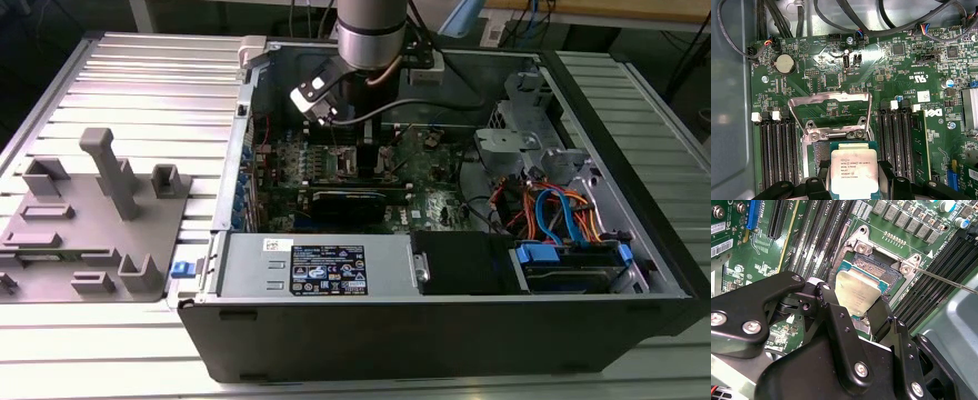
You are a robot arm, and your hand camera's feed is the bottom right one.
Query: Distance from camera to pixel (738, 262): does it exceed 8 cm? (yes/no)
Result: yes
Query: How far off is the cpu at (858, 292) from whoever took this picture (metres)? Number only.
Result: 0.145
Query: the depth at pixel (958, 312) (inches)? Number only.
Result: 6.6
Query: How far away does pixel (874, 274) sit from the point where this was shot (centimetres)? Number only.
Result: 15.9
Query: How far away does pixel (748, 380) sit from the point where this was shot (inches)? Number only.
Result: 2.1
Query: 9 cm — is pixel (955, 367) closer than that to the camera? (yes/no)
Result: no
